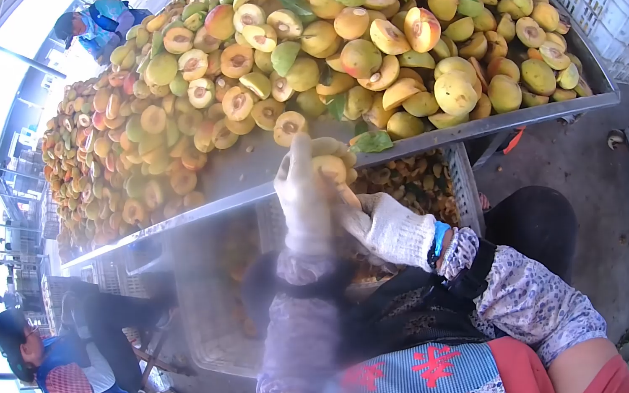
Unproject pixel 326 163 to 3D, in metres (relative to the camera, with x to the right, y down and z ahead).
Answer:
(0.014, -0.038, 0.299)

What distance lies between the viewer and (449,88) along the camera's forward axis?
0.854 ft

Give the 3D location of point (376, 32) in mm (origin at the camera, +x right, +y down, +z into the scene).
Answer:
(76, -213, 278)

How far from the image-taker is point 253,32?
32.6cm

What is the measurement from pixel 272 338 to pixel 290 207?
0.166 metres

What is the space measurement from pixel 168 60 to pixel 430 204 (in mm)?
659

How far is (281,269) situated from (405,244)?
144 millimetres

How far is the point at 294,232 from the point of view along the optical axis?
0.287m

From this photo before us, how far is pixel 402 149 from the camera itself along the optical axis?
317mm

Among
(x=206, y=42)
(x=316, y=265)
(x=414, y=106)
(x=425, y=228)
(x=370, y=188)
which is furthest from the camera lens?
(x=370, y=188)

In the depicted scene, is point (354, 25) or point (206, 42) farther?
point (206, 42)

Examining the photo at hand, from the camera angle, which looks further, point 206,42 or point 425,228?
point 206,42

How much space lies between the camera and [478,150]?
0.589 metres

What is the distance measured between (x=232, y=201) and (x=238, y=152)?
0.122 m

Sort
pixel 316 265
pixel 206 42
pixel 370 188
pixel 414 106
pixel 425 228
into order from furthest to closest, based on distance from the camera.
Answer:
pixel 370 188
pixel 206 42
pixel 414 106
pixel 316 265
pixel 425 228

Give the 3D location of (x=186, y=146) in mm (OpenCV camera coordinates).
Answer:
(-258, -101, 469)

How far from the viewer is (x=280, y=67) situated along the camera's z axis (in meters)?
0.350

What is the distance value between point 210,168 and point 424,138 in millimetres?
399

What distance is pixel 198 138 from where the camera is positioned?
0.431 meters

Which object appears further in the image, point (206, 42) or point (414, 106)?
point (206, 42)

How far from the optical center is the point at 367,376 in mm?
207

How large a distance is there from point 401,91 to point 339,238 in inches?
8.15

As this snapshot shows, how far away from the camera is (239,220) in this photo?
2.665ft
